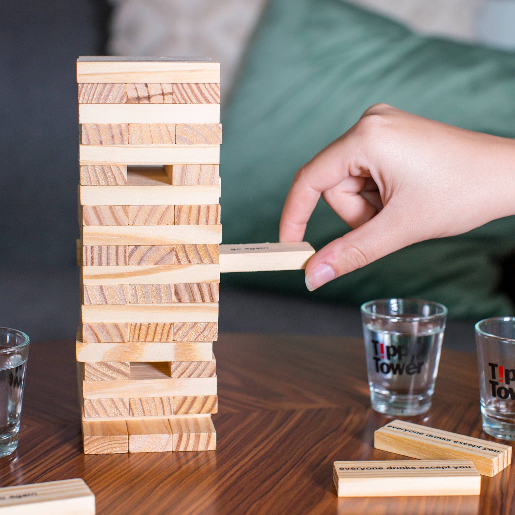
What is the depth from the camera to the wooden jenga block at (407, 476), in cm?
70.7
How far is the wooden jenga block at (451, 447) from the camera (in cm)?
74.6
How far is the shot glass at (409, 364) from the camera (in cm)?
81.0
